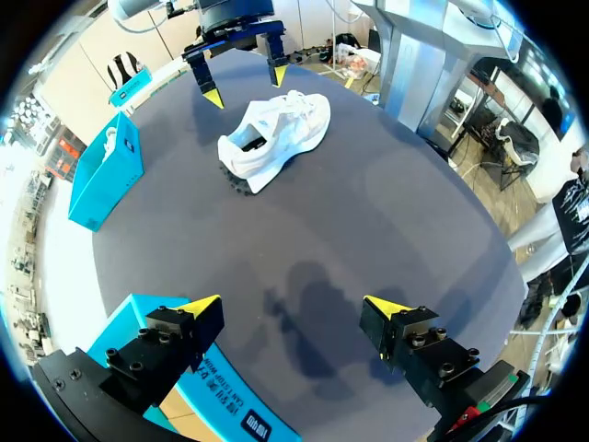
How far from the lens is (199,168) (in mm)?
416

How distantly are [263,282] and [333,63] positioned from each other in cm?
244.2

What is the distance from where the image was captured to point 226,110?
48.4 centimetres

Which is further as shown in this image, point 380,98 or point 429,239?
point 380,98

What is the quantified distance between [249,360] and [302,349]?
9.4 centimetres

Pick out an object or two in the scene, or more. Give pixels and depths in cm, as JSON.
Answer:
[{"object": "sneaker", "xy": [277, 133], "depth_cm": 30.2}]

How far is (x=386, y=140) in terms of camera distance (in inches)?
15.20

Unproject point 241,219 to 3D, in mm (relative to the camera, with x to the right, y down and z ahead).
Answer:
(-97, -11, 358)

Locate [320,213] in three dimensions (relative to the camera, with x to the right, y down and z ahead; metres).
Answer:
(0.050, -0.022, 0.345)

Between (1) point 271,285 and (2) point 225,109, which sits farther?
(2) point 225,109

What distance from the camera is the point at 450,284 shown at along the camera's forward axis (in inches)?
10.64

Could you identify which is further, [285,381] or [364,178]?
[364,178]

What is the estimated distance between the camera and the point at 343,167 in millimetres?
372

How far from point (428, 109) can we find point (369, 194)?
24.43 inches

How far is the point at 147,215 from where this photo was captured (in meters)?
0.39

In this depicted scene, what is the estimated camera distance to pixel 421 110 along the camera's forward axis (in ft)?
1.89

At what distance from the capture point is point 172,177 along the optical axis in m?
0.42

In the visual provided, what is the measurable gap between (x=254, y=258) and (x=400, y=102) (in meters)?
0.79
